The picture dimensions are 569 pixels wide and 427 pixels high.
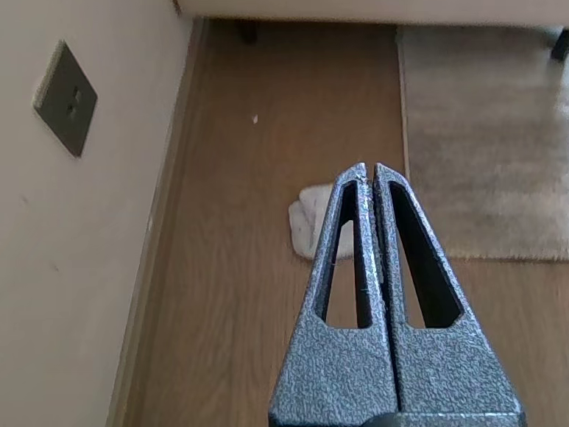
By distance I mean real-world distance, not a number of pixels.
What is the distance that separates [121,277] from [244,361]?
21.8 centimetres

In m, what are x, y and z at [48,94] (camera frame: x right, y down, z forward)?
(-0.215, -0.109, 0.459)

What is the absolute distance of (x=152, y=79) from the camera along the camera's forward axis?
29.03 inches

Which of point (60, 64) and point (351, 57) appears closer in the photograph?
point (60, 64)

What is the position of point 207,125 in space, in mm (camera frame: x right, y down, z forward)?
(-144, -165, 920)

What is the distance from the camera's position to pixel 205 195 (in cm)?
85.3

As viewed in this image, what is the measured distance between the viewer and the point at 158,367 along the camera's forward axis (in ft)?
2.384

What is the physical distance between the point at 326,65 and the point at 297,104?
0.117m

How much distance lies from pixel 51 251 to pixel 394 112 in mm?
650

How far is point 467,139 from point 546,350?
15.32 inches

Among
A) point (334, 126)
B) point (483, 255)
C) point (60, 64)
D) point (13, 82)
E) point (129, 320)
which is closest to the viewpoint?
point (13, 82)

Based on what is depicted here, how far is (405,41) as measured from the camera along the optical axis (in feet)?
3.214

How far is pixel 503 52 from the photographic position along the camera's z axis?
956 mm

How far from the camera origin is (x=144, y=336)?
700 mm

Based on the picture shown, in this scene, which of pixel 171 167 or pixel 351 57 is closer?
pixel 171 167

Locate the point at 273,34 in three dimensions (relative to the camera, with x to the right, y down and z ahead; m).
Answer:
(-0.022, -0.377, 1.016)

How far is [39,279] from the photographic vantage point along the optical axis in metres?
0.463

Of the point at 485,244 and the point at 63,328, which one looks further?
the point at 485,244

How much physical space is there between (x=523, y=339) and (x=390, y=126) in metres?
0.436

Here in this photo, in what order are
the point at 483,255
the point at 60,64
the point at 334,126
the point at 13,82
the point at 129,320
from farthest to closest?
the point at 334,126, the point at 483,255, the point at 129,320, the point at 60,64, the point at 13,82

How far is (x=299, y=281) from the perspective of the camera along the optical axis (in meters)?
0.772

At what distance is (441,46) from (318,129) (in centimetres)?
33.0

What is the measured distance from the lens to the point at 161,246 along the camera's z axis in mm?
776
